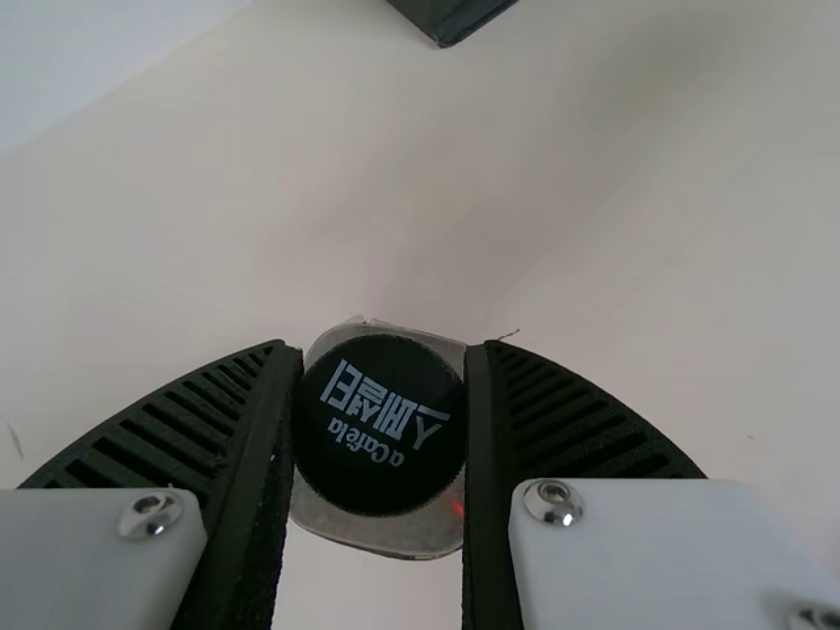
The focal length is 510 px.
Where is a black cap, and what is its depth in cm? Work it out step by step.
Position in the image: (381, 403)
Edge pixels: (379, 335), (379, 515)
Size in the image = 515 - 335 = 180 px
True size ≈ 3.8 cm
Distance from the camera = focal length · true size / size in the image = 510 · 3.8 / 180 = 10.8 cm
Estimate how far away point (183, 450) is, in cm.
8.4
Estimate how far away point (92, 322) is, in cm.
30.6
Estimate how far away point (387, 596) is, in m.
0.247
